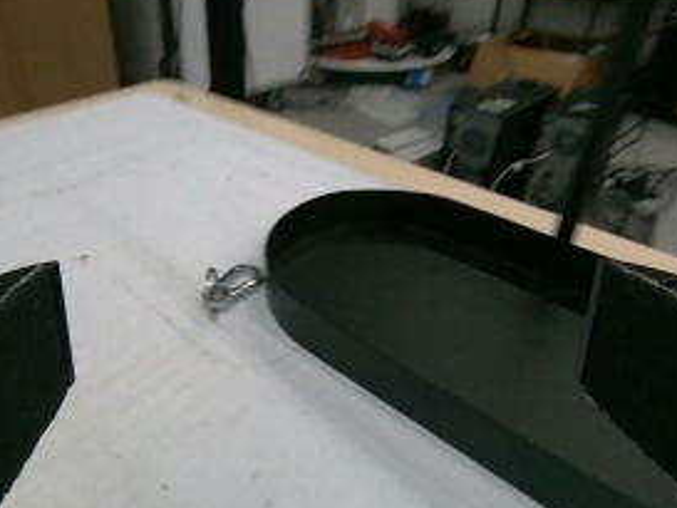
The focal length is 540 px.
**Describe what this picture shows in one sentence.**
A dark tray with rounded ends and a small metal clip sit on a white-topped table with wooden edging, between two black gripper fingers, with a cluttered room behind.

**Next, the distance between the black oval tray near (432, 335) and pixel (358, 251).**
0.091 metres or so.

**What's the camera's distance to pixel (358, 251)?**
Around 0.378 metres.

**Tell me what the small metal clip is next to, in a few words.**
The rounded end of the tray.

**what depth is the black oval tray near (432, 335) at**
The depth is 0.311 metres.

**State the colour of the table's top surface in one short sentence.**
The table's top surface is white.

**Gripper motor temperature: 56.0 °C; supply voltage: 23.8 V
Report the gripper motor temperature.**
56.0 °C

